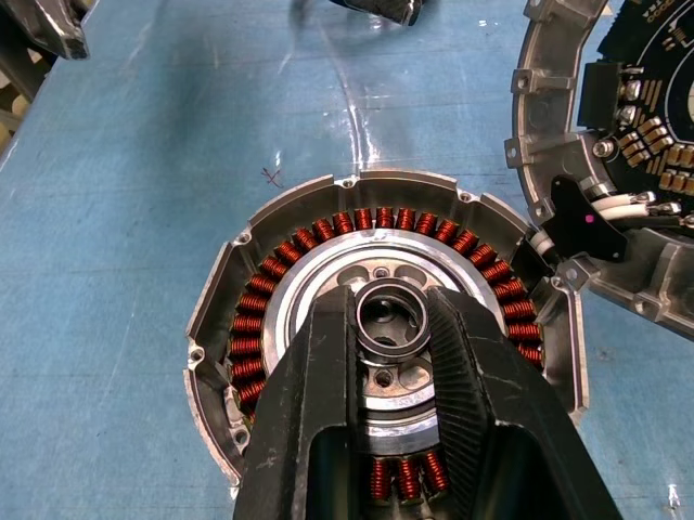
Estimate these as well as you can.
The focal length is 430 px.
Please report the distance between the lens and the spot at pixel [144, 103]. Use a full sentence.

The spot at pixel [144, 103] appears at a camera distance of 21.2 centimeters.

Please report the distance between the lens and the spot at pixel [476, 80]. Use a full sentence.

The spot at pixel [476, 80] appears at a camera distance of 20.4 centimeters.

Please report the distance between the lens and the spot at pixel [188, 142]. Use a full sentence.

The spot at pixel [188, 142] appears at a camera distance of 19.5 centimeters.

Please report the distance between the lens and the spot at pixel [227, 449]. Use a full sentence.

The spot at pixel [227, 449] appears at a camera distance of 10.4 centimeters.

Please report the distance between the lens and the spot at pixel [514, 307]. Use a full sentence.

The spot at pixel [514, 307] appears at a camera distance of 11.4 centimeters.

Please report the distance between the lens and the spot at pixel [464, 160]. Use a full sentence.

The spot at pixel [464, 160] appears at a camera distance of 17.8 centimeters.

